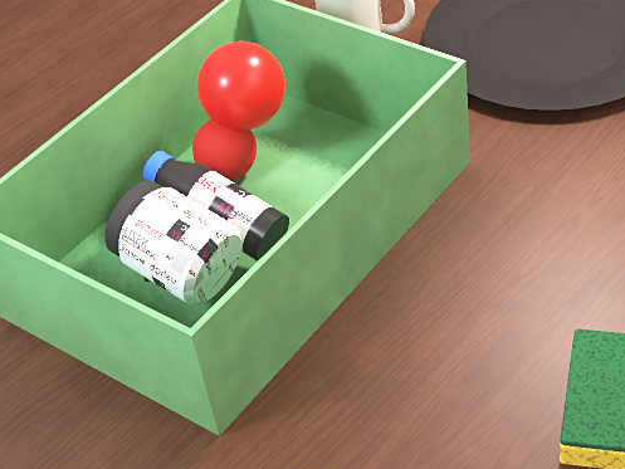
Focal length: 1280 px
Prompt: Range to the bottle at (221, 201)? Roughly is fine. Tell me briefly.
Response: 1107 millimeters from the camera.

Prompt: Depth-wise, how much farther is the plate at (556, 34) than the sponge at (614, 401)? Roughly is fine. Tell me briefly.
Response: Estimated 388 millimeters.

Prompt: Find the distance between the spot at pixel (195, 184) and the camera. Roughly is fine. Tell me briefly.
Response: Its depth is about 1117 millimeters.

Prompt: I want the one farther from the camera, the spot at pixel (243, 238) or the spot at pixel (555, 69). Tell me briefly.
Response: The spot at pixel (555, 69), I'd say.

